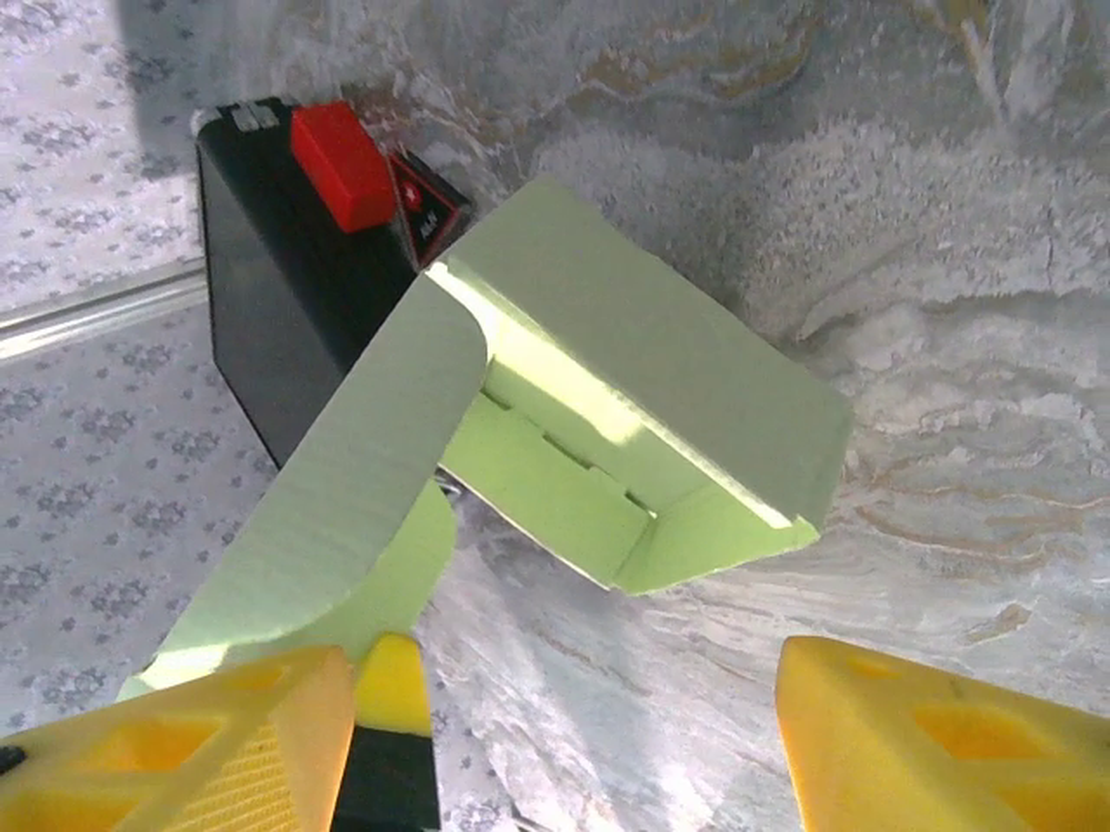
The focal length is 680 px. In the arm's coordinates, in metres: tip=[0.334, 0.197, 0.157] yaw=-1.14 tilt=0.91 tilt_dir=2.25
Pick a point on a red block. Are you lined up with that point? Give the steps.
Red block: pixel (337, 155)
Going straight down, the gripper lands at: (1006, 339)
Offset right in the picture ≈ -0.306 m
Offset up in the picture ≈ -0.010 m, ignoring height (the point only appears above the landing spot because of the viewpoint)
Picture right, in the arm's axes = (cos(yaw), sin(yaw)) = (cos(-1.14), sin(-1.14)) = (0.418, -0.909)
Picture up, in the arm's axes = (-sin(yaw), cos(yaw)) = (0.909, 0.418)
Move = offset right * picture right + offset up * picture up = -0.306 * (0.418, -0.909) + (-0.010) * (0.909, 0.418) = (-0.137, 0.274) m
Target = tip + move = (0.334, 0.197) + (-0.137, 0.274) = (0.197, 0.471) m
Distance to move = sqrt((-0.137)^2 + 0.274^2) = 0.306 m
Lined up (within 0.02 m)? 0.306 >= 0.02, so no
